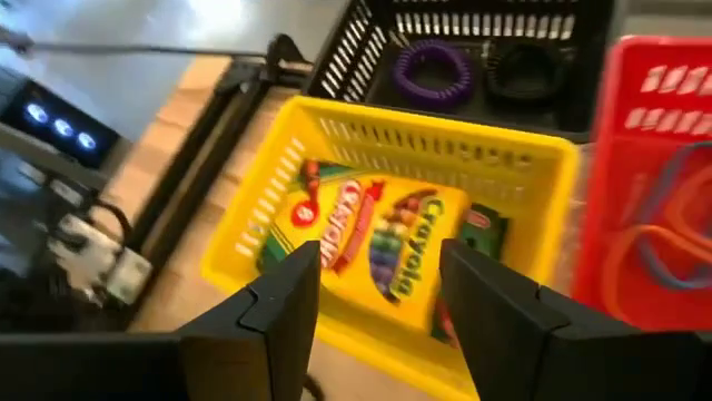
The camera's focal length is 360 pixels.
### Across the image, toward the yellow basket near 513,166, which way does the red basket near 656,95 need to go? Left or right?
left

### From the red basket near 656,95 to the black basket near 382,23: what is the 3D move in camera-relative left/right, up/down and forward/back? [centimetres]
12.5 left / 7.7 up / 8.9 forward

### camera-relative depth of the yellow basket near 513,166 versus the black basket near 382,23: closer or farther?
closer

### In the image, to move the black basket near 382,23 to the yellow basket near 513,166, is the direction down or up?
down

